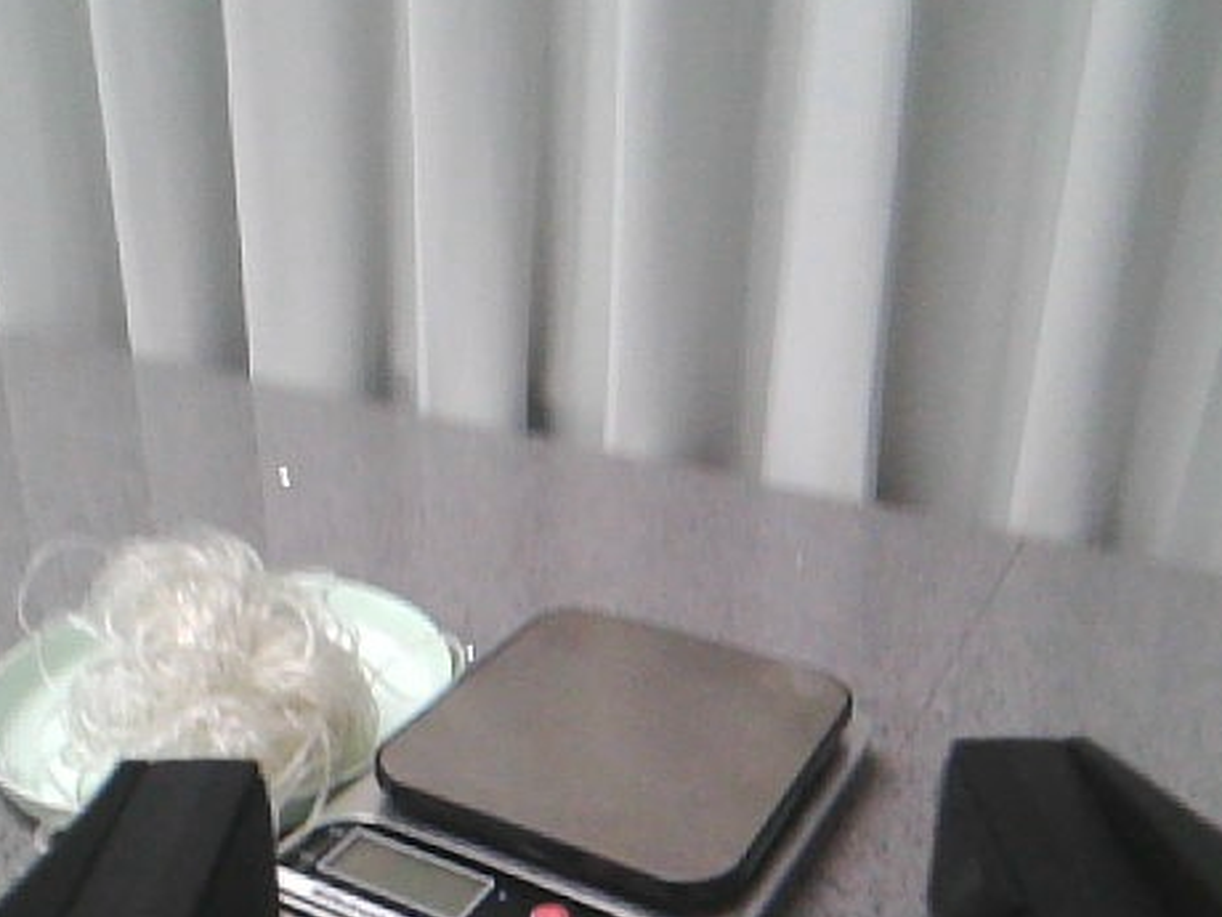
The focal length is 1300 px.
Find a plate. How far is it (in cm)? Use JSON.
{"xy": [17, 729], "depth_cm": 51.1}
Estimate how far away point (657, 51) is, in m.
0.74
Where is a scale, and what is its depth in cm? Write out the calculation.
Location: (561, 857)
Edges: (397, 737), (775, 901)
Size in pixels = √((775 − 397)² + (901 − 737)²) = 412 px
True size ≈ 14.2 cm
Distance = focal length × true size ÷ size in pixels = 1300 × 14.2 ÷ 412 = 44.8 cm
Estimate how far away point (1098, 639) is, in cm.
61.5
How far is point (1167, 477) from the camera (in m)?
0.72
